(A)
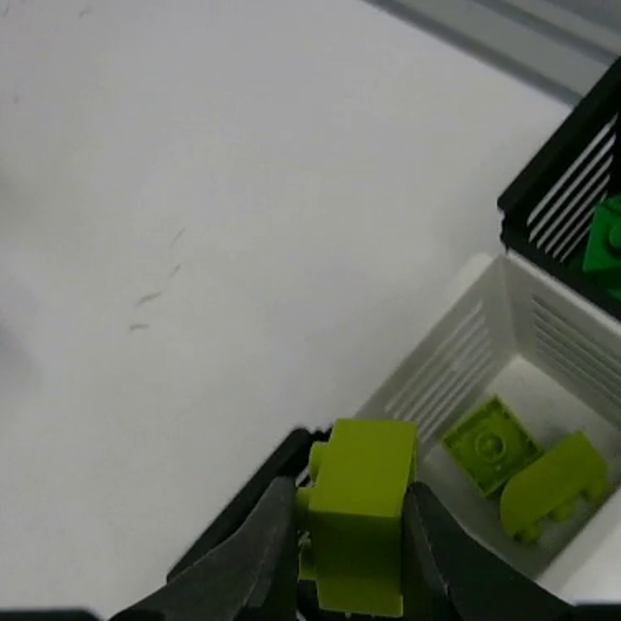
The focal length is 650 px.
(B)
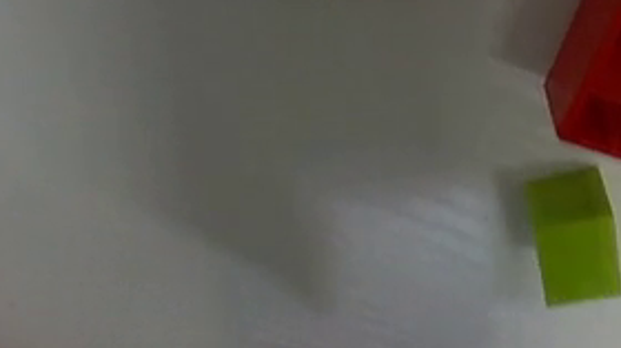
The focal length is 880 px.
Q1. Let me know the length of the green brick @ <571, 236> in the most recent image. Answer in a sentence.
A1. It measures roughly 0.9 inches.

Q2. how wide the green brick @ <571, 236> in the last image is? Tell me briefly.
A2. Approximately 0.5 inches.

